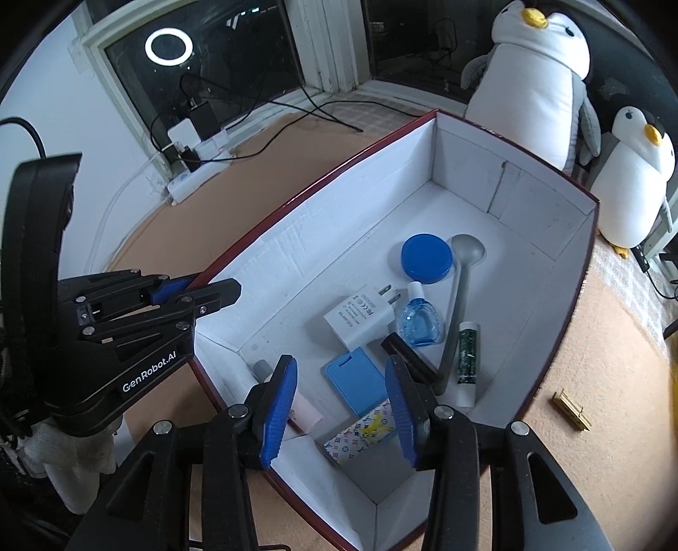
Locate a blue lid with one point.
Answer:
[427, 257]

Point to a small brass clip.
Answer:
(570, 411)

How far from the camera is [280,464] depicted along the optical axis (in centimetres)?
10.6

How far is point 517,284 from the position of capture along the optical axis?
21.6 centimetres

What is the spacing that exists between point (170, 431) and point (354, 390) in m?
0.152

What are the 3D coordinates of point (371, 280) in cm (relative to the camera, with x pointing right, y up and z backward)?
(2.9, 1.3, -24.1)

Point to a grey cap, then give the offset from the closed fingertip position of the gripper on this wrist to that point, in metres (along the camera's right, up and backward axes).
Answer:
(262, 369), offset (-0.068, -0.029, -0.084)

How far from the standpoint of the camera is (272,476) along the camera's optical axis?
0.094 m

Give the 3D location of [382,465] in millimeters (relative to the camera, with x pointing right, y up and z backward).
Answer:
(33, -131, -169)

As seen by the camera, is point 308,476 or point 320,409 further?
point 320,409

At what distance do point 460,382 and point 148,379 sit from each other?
0.199m

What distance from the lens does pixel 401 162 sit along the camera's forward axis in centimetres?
22.4

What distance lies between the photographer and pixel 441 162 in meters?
0.258

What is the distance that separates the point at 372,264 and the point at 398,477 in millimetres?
191

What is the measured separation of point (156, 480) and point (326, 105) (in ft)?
1.956

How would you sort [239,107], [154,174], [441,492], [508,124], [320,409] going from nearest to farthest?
[441,492]
[320,409]
[508,124]
[154,174]
[239,107]

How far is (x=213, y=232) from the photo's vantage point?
30.8cm

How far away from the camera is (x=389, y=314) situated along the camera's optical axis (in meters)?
0.200

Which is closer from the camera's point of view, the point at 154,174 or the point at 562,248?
the point at 562,248

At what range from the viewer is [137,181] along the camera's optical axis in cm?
30.8
